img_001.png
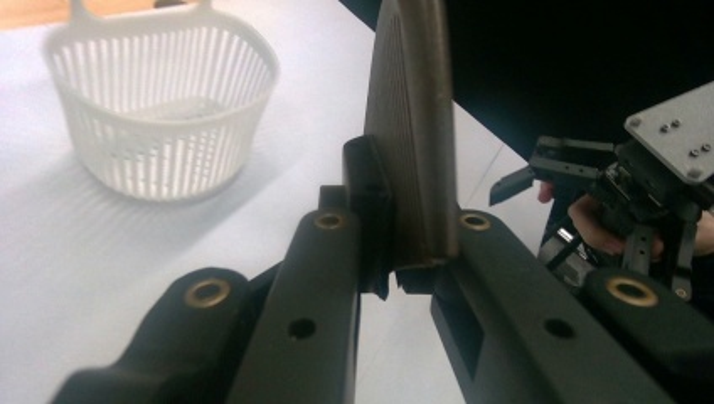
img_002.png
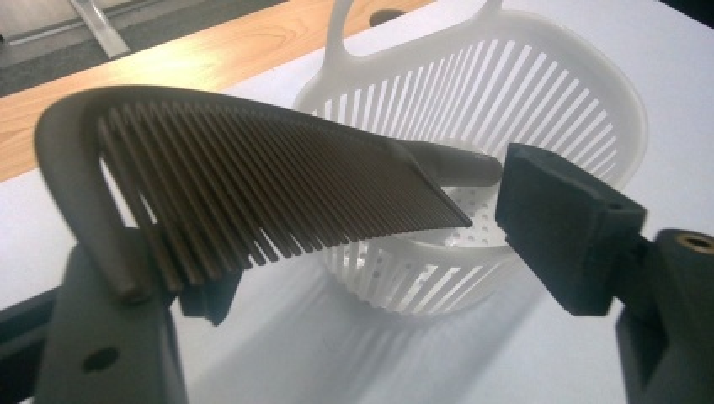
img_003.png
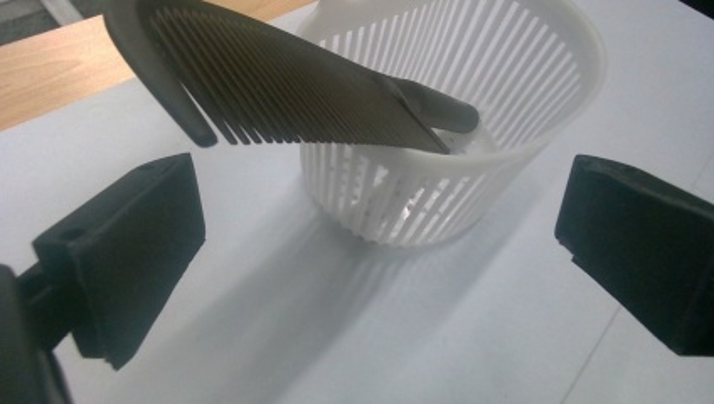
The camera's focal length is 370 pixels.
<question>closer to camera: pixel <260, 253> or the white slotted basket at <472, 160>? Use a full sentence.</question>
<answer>Comparing pixel <260, 253> and the white slotted basket at <472, 160>, the smaller distance from the camera belongs to the white slotted basket at <472, 160>.</answer>
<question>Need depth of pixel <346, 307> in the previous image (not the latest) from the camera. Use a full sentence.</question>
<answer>Seen from the camera, pixel <346, 307> in the previous image (not the latest) lies at a depth of 0.183 m.</answer>
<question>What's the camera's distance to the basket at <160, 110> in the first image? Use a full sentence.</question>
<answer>Along the camera's viewing axis, the basket at <160, 110> in the first image is 0.305 m out.</answer>
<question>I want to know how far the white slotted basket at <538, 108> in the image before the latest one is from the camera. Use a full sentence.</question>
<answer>Seen from the camera, the white slotted basket at <538, 108> in the image before the latest one lies at a depth of 0.184 m.</answer>
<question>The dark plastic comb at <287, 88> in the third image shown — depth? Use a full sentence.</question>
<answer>From the lens, the dark plastic comb at <287, 88> in the third image shown is about 0.092 m away.</answer>
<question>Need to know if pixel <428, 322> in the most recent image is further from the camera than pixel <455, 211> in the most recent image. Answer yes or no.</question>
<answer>Yes</answer>
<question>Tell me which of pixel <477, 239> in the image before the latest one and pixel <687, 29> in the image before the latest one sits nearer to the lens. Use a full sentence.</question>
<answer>Between pixel <687, 29> in the image before the latest one and pixel <477, 239> in the image before the latest one, the nearer to the camera turns out to be pixel <477, 239> in the image before the latest one.</answer>
